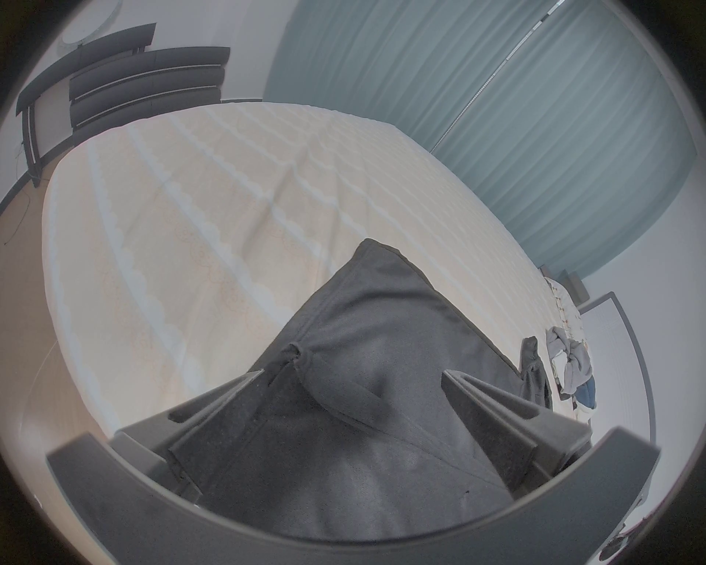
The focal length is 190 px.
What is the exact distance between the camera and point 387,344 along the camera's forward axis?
0.165 m

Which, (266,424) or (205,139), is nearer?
(266,424)

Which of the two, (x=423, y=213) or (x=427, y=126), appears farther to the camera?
(x=427, y=126)

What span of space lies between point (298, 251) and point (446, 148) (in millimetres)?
1477

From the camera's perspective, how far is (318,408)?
11.1cm

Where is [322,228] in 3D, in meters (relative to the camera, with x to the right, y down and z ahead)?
(-0.035, -0.062, 0.212)

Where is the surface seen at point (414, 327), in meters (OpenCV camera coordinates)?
(0.064, 0.047, 0.191)

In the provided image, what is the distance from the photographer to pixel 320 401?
0.114 metres

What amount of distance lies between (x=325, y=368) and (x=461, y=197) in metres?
0.792

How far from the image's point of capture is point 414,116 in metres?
1.061

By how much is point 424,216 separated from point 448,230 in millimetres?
77

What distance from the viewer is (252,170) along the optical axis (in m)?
0.211

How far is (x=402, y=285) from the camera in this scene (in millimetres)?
208

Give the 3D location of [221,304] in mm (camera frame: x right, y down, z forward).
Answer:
(-97, 16, 124)

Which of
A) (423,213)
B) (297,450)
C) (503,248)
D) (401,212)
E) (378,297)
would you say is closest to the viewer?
(297,450)

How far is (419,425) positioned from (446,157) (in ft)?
5.084

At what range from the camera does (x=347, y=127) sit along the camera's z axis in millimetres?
492

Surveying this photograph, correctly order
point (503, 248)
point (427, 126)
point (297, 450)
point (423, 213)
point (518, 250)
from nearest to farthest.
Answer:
point (297, 450) < point (423, 213) < point (503, 248) < point (518, 250) < point (427, 126)

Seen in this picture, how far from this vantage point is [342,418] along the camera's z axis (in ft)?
0.372

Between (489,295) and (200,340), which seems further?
(489,295)

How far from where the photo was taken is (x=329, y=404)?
116 mm

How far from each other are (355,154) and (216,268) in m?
0.388

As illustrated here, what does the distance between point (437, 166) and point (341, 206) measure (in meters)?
0.793
